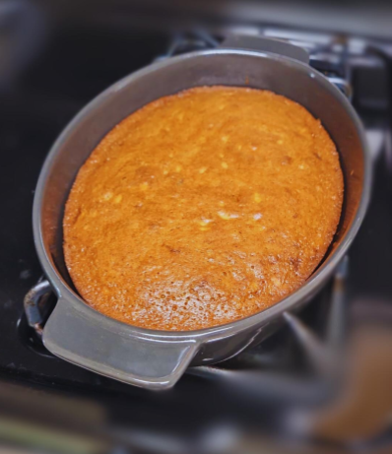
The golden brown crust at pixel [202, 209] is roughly 22.0 cm across.
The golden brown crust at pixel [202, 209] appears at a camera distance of 59.7 cm.
